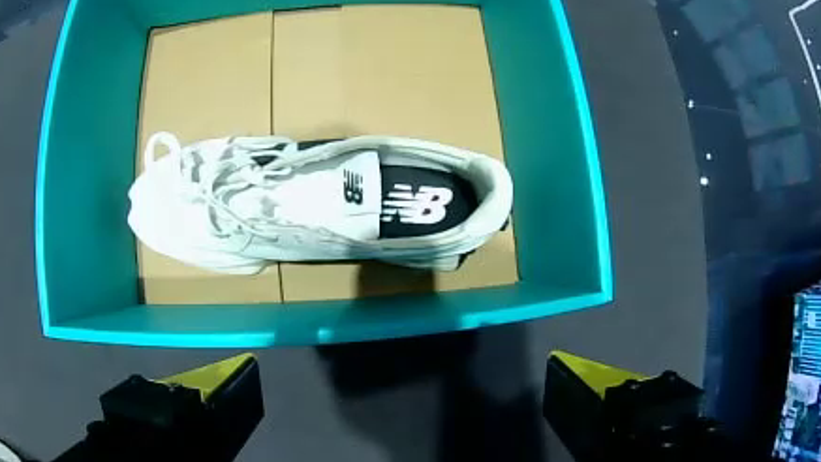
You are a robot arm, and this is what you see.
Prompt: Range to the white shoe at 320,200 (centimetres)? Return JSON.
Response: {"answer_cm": 24.0}

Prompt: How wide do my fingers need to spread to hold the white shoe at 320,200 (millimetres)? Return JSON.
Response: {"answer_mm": 76}

